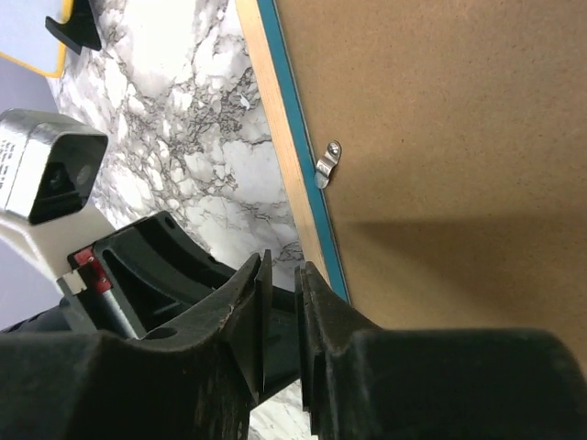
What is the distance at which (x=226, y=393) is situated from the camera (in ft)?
0.270

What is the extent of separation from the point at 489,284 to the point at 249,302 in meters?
0.083

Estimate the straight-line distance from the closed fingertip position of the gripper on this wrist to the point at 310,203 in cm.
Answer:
3.5

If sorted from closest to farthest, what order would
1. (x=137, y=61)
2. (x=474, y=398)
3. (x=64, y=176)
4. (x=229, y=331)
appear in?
(x=474, y=398) → (x=229, y=331) → (x=64, y=176) → (x=137, y=61)

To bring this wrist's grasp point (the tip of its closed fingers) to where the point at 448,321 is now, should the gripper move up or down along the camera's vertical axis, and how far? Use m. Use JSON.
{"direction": "down", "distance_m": 0.020}

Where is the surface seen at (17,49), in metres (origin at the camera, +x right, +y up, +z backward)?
(-0.278, 0.172, -0.354)

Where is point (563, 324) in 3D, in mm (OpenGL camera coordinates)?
(83, -32, -110)

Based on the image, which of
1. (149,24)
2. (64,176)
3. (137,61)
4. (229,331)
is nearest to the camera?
(229,331)

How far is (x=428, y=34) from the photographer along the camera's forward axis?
11.0 cm

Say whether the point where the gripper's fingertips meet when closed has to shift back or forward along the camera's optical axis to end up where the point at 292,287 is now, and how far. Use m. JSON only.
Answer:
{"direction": "forward", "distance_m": 0.085}

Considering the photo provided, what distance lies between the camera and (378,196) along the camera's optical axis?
0.145 meters

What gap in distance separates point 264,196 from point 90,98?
1.002 feet

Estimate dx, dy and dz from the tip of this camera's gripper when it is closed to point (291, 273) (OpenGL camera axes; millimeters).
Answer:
(3, -13, -80)

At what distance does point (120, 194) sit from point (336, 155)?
1.232ft

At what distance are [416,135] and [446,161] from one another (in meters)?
0.014

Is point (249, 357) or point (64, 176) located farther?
point (64, 176)

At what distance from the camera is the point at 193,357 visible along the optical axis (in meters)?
0.055

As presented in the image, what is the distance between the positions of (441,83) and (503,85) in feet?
0.060

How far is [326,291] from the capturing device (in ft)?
0.348

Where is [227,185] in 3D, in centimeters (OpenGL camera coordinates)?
(-4.8, 2.6, -25.0)

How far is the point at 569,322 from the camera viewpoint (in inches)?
4.28

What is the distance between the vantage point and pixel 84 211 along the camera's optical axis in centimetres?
18.2

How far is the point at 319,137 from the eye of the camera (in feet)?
0.517

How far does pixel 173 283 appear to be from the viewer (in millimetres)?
156

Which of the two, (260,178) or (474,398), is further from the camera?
(260,178)

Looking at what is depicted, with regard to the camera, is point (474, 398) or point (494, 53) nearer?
point (474, 398)

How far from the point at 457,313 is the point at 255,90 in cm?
14.7
